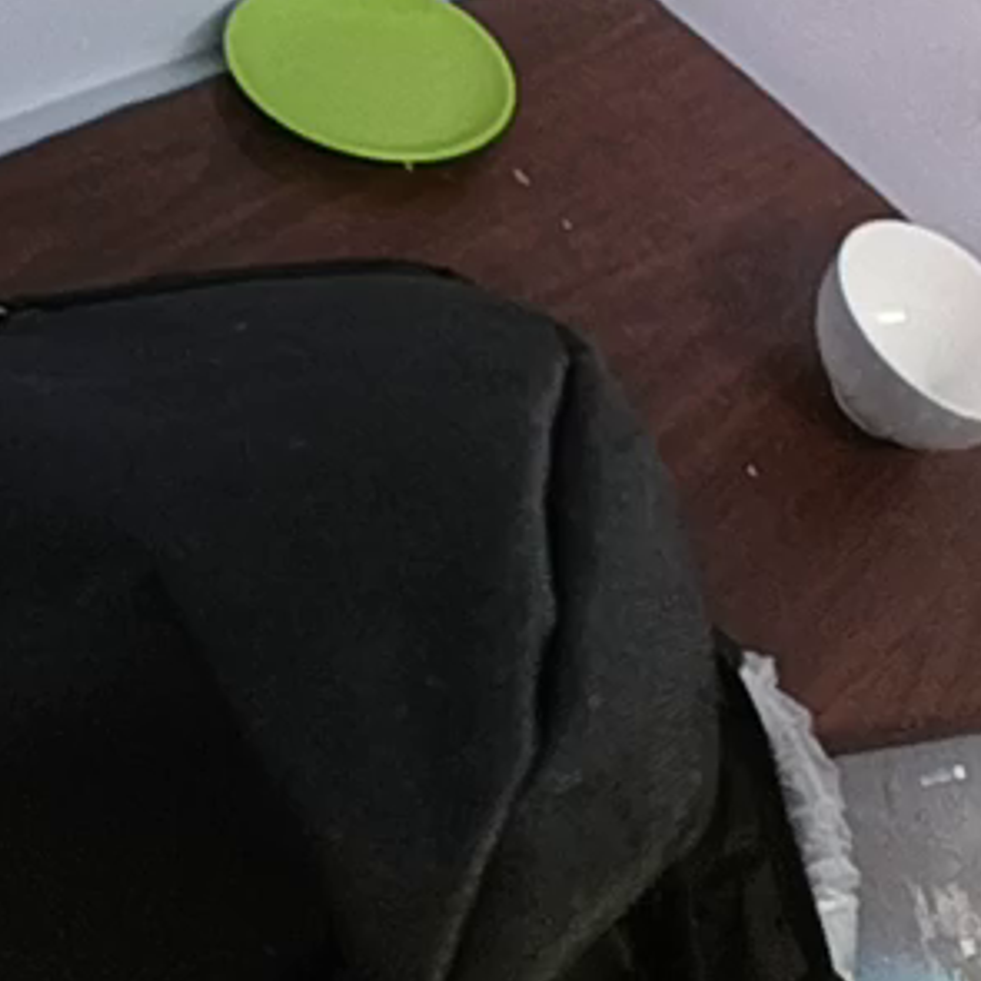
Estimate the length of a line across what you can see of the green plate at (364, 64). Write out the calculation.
True size ~ 14.9 cm
Edges: (228, 32), (512, 103)
Apparent size = sqrt((512 - 228)**2 + (103 - 32)**2) = 293 px
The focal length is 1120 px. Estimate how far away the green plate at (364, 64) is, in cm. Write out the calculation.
Depth = focal length * true size / apparent size = 1120 * 14.9 / 293 = 57.0 cm
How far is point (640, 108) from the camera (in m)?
0.617
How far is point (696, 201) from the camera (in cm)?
57.8
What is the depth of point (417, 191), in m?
0.529
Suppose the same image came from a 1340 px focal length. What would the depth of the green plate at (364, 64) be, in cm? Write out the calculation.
Depth = focal length * true size / apparent size = 1340 * 14.9 / 293 = 68.1 cm
